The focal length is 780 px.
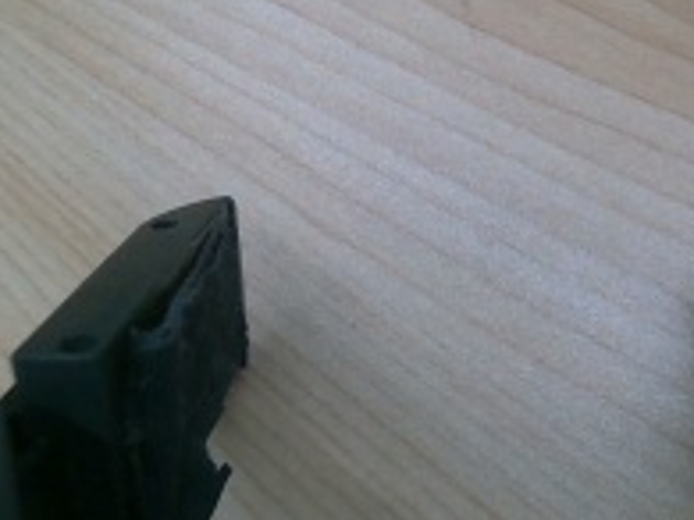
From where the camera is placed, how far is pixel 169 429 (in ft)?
0.229

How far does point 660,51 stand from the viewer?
0.398 feet

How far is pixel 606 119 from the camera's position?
117 mm

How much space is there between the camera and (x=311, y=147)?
0.396 feet

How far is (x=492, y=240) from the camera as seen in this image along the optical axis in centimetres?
11.1

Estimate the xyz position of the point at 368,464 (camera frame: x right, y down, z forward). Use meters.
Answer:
(0.003, 0.025, 0.100)

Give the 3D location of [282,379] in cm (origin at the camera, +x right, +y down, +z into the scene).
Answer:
(-0.8, 1.6, 10.6)

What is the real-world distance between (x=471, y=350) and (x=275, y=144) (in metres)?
0.045

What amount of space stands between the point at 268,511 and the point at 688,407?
0.055 meters

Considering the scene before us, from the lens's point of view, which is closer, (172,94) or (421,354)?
(421,354)

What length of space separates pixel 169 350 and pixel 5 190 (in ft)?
0.225

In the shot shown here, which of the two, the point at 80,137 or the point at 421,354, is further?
the point at 80,137

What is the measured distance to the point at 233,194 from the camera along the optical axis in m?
0.119

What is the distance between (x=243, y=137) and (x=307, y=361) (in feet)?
0.126

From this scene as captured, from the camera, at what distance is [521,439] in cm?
9.9

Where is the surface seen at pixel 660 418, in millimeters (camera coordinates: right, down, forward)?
(40, 20, 97)

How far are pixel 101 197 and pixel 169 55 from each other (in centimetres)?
2.8

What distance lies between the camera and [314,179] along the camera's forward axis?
11.8 centimetres

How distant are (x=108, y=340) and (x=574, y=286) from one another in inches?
2.58

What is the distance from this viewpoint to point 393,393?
4.06 inches
